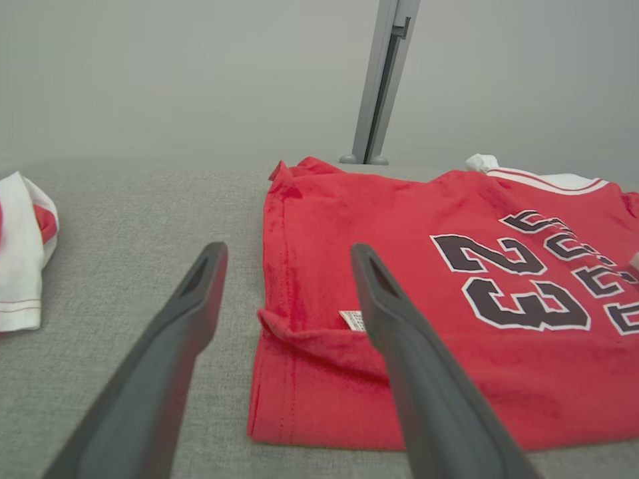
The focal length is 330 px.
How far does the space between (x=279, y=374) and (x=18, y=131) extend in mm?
832

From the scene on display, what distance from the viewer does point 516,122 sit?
2.229 ft

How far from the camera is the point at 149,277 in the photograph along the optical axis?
0.22 metres

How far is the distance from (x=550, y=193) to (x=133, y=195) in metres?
0.43

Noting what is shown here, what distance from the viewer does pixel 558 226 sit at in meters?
0.30

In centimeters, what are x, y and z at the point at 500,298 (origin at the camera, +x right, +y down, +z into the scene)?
(12.2, 4.0, 22.8)

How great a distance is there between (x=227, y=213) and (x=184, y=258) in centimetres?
6.6

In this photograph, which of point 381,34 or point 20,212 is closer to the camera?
point 20,212

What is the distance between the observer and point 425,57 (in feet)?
1.95

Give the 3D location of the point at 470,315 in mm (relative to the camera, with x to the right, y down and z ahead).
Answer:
(96, 49, 215)

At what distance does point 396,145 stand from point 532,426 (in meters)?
0.62

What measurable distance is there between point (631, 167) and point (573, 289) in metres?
0.77

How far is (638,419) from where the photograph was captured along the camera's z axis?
0.558ft

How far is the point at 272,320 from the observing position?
6.37 inches

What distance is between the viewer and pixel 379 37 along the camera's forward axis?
1.872ft

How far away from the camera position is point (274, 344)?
7.00 inches

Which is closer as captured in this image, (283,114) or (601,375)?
(601,375)

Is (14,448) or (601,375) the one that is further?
(601,375)

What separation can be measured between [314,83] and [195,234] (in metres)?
0.47

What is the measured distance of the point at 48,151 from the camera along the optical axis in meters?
0.66

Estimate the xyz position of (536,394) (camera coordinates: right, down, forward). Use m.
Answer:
(0.106, 0.076, 0.165)

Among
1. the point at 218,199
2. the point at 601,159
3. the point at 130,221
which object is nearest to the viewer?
the point at 130,221

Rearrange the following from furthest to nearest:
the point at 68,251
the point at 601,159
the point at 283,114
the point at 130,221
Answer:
1. the point at 601,159
2. the point at 283,114
3. the point at 130,221
4. the point at 68,251
